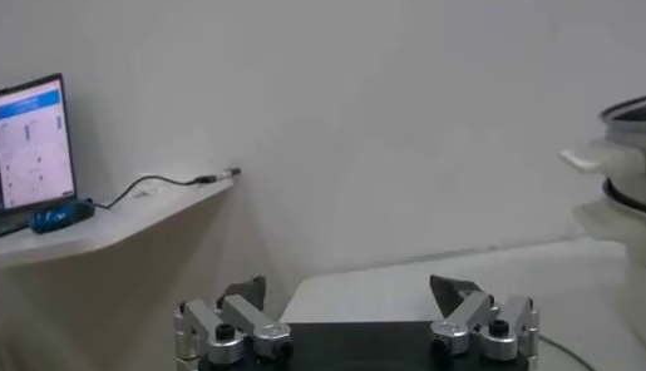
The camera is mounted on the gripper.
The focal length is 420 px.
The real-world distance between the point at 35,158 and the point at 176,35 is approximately 340 mm.
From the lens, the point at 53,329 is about 875 mm away.
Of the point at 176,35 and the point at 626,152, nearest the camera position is the point at 626,152.
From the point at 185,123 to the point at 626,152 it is 638 mm.
